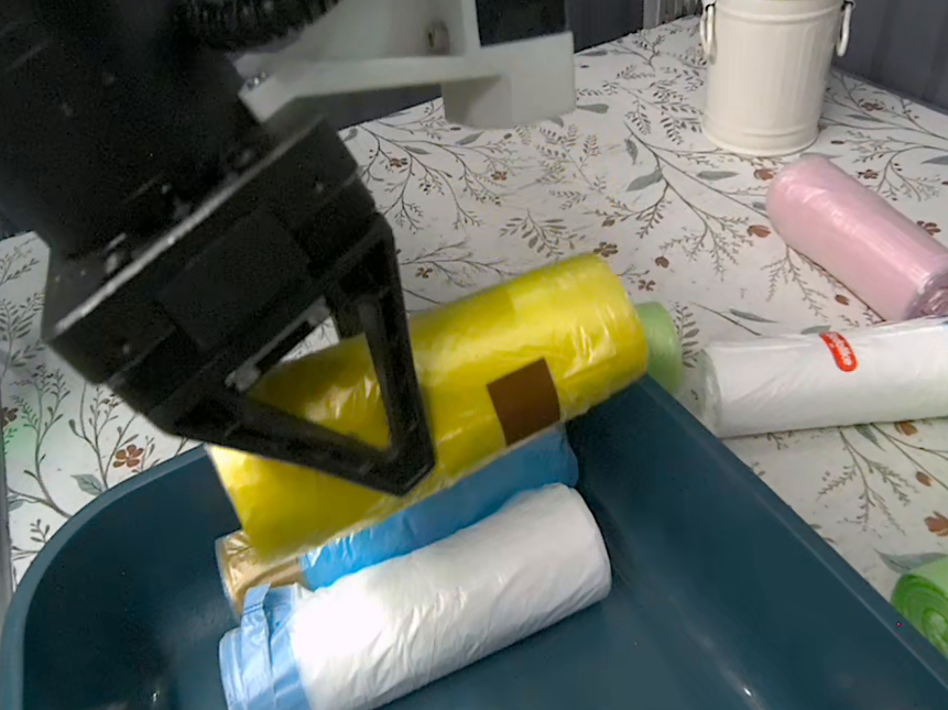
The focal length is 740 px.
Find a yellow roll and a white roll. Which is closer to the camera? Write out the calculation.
Yellow roll: pixel (531, 351), depth ~ 22.2 cm
White roll: pixel (325, 654), depth ~ 25.9 cm
Depths: 22.2 < 25.9
Answer: yellow roll
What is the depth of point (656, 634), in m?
0.298
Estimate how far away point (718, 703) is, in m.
0.277
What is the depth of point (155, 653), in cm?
29.9
